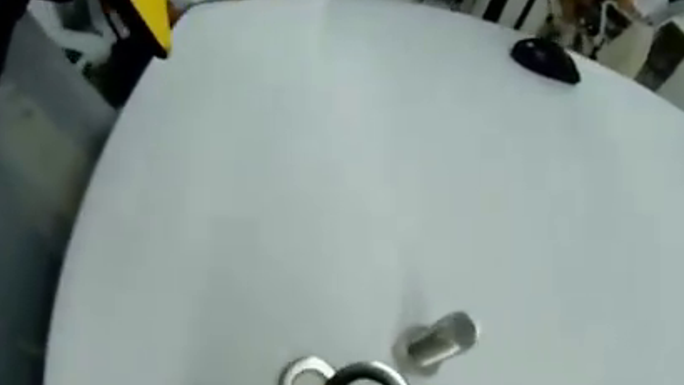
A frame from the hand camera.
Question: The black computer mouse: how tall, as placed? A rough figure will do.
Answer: 0.03 meters.

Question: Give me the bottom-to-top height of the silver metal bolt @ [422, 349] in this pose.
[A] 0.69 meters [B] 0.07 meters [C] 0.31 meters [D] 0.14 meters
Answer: B

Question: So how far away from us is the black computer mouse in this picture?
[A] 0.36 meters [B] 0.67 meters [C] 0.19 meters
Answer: A

